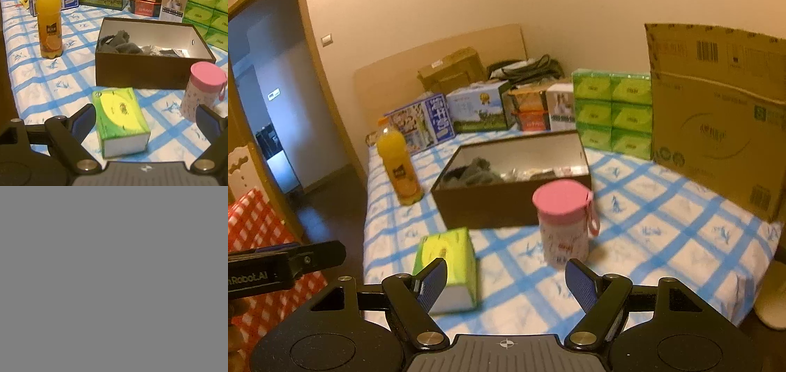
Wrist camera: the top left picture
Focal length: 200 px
Camera distance of the green-and-yellow tissue pack at (122, 122) in inches? Number only. -> 15.6
If I'm looking through this camera, how far away is point (108, 153) in inches? Number only. -> 16.1
What's the depth of point (164, 136) in this frame in inches? Number only. -> 18.4
which is nearer, point (124, 113) or point (75, 78) -> point (124, 113)
the depth at point (189, 28) in inches? Number only. -> 27.2
Does point (7, 57) appear deeper in the image than point (14, 176)? Write 1 for yes and 0 for no. -> 1
Find the real distance, not the image one, between the green-and-yellow tissue pack at (122, 122) and point (108, 153). Use inches. Number only. -> 3.0
